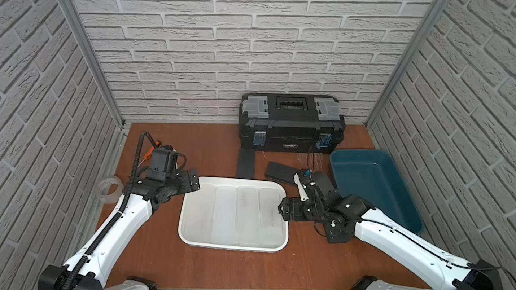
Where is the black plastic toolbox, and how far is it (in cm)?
(269, 122), 99.8 cm
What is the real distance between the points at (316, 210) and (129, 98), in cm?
93.9
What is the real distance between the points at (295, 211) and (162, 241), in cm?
46.7
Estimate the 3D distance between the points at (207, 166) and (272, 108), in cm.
35.3
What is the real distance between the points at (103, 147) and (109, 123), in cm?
13.0
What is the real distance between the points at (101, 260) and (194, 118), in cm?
89.0
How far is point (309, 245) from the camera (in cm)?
87.2
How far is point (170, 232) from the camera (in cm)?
90.1
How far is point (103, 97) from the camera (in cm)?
111.7
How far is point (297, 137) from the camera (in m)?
1.033
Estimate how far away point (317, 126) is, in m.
0.993
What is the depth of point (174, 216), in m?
0.940
